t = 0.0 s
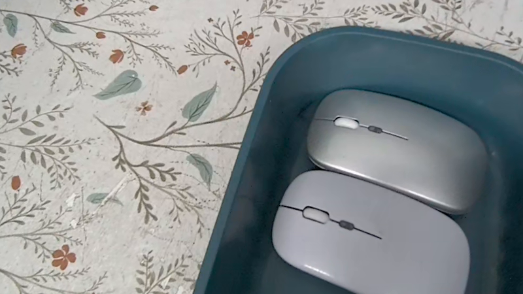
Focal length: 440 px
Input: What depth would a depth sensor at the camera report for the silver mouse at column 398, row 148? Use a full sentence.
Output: Measured from the camera, the silver mouse at column 398, row 148 is 0.261 metres away.
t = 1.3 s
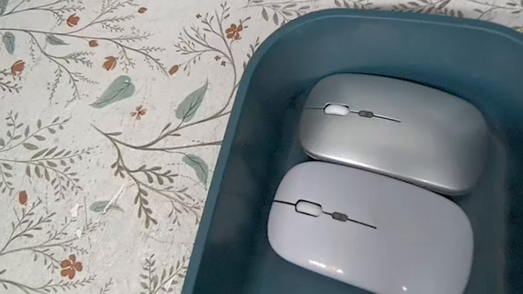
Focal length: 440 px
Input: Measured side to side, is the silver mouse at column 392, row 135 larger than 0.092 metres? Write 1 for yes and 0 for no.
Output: 0
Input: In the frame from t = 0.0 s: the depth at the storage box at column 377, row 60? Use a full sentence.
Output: Relative to the camera, the storage box at column 377, row 60 sits at a depth of 0.271 metres.
